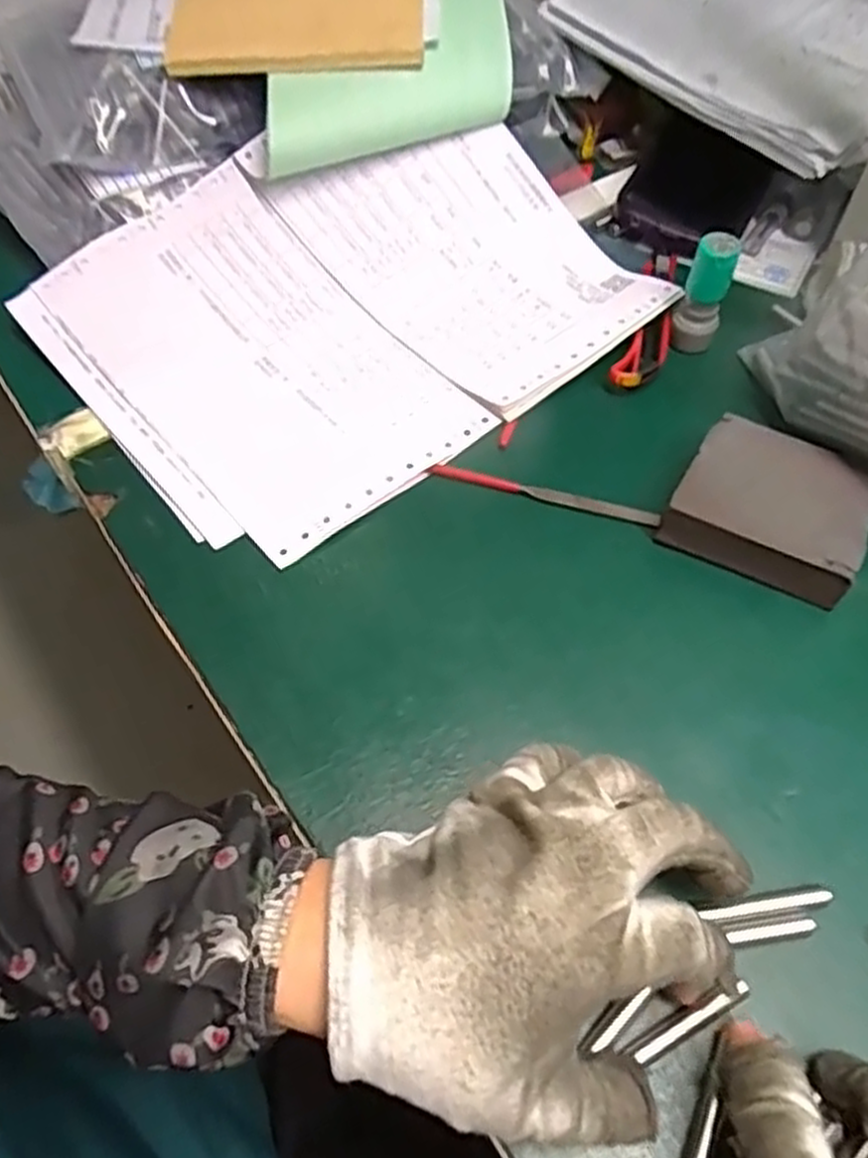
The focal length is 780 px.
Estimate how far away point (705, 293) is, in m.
0.397
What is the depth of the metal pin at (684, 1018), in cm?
25.0
